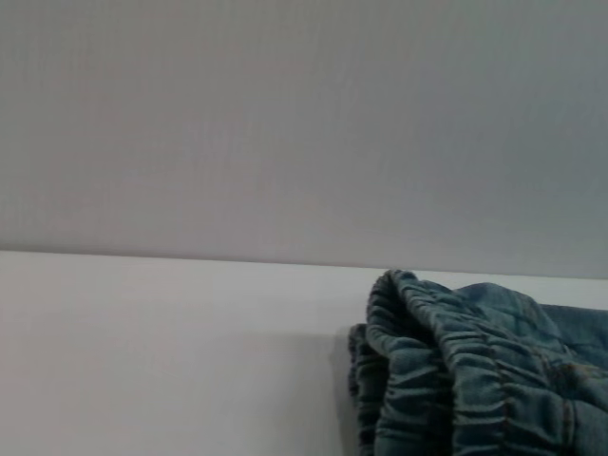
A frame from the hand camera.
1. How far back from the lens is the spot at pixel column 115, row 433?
Looks like 9.2in.
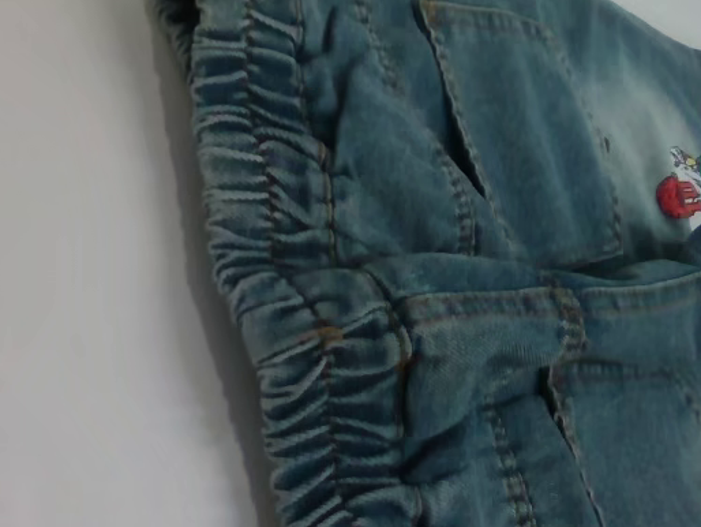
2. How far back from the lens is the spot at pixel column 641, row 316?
Looks like 12.1in.
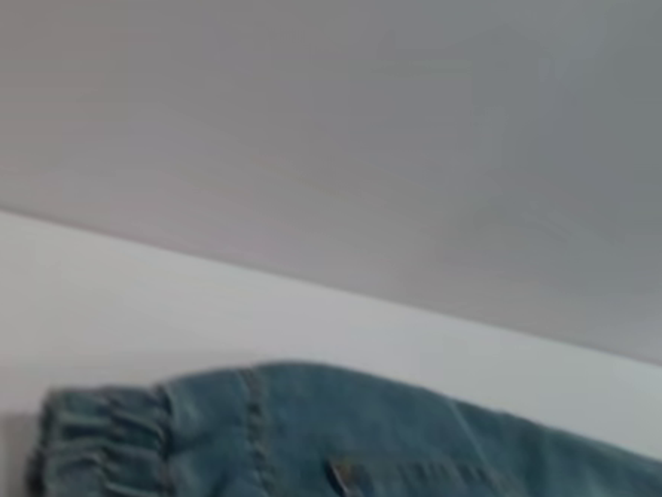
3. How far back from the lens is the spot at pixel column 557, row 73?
Looks like 16.7in.
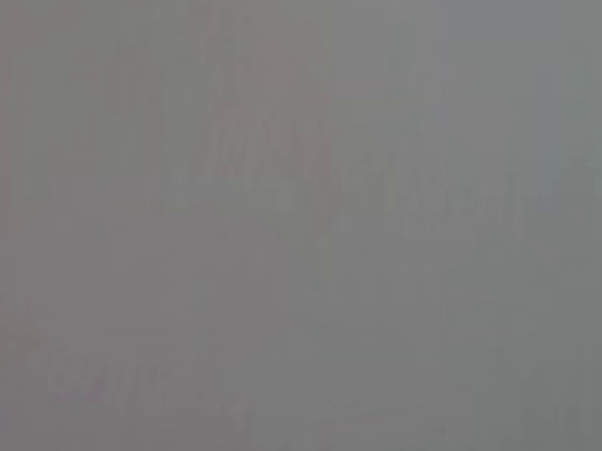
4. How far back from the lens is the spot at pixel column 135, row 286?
Looks like 17.6in.
